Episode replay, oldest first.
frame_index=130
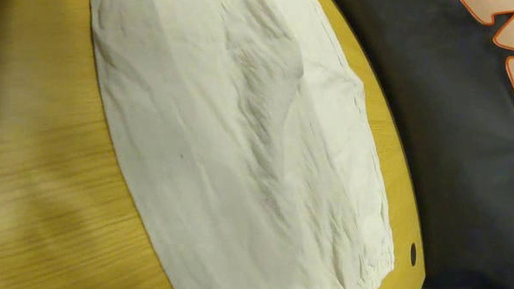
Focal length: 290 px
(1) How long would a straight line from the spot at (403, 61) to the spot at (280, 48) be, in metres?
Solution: about 0.490 m
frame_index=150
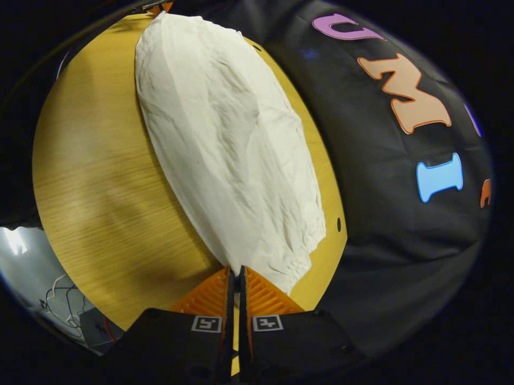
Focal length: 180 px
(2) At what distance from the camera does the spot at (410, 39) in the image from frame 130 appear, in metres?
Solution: about 0.560 m
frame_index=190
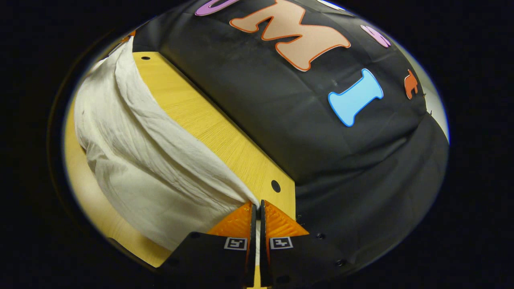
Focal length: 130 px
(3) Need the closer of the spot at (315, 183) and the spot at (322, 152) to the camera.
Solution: the spot at (322, 152)
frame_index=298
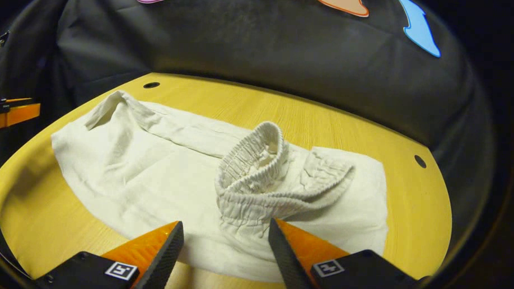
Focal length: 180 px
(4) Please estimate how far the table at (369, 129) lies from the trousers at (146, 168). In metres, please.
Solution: about 0.529 m
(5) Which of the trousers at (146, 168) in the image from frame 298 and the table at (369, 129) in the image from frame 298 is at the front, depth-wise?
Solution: the trousers
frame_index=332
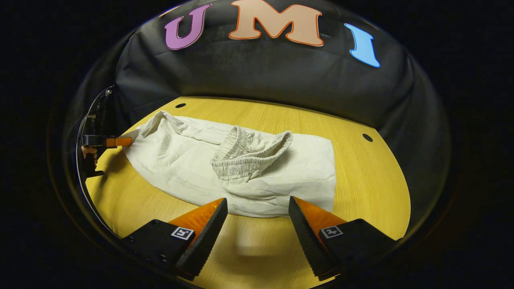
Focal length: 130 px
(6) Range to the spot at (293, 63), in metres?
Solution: about 0.371 m
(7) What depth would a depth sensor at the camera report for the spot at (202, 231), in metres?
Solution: about 0.071 m
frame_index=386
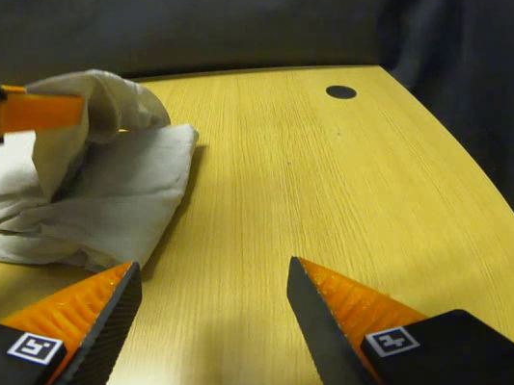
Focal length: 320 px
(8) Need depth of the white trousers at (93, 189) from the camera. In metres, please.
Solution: about 0.292 m
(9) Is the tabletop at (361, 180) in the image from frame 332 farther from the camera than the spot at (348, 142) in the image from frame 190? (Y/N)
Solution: N
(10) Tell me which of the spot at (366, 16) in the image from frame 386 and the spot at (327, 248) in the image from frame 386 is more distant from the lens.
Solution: the spot at (366, 16) in the image from frame 386
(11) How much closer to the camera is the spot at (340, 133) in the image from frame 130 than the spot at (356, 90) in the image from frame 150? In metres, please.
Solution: 0.087 m
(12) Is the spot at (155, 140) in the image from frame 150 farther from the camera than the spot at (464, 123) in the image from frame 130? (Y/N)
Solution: N
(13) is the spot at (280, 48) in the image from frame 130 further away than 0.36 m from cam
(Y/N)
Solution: N
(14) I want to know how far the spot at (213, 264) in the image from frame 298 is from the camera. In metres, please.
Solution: about 0.135 m
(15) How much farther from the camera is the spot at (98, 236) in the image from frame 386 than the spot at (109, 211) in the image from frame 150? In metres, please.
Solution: 0.164 m
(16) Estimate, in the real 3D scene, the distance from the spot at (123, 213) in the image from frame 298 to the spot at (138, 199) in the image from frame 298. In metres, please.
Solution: about 0.030 m
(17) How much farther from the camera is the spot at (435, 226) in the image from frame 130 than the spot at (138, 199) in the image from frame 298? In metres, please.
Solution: 0.424 m
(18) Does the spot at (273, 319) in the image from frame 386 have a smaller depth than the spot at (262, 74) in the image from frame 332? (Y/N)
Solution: Y
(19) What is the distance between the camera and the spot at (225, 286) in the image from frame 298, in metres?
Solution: about 0.120 m
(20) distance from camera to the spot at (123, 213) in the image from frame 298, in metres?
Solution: about 0.154 m
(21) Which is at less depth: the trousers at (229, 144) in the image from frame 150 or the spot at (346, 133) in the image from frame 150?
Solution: the trousers at (229, 144) in the image from frame 150
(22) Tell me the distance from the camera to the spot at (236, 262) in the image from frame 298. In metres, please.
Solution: about 0.139 m
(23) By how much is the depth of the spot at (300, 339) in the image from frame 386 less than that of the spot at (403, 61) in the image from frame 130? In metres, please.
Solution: 0.373 m
